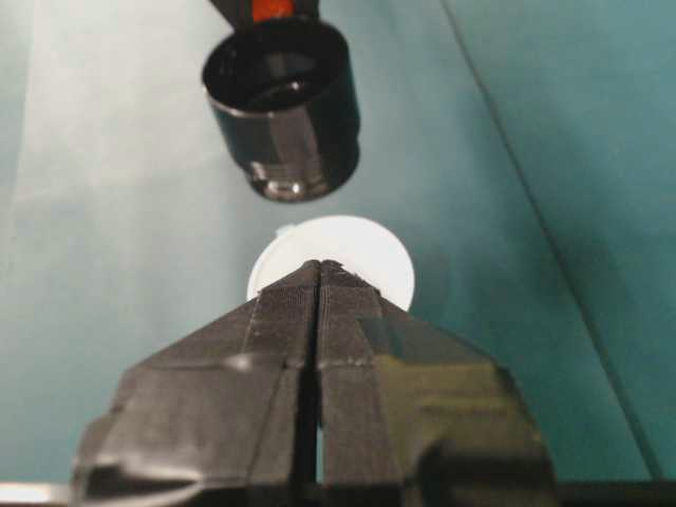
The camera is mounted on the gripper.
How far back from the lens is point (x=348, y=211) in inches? Close to 16.5 inches.
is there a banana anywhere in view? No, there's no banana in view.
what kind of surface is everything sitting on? a teal surface with a dark seam
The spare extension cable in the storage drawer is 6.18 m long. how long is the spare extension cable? 6.18 m
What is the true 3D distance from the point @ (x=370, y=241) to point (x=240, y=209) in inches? I get 5.4 inches.
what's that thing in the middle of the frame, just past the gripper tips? It's a round, flat-looking white object, partly hidden by the gripper tips.
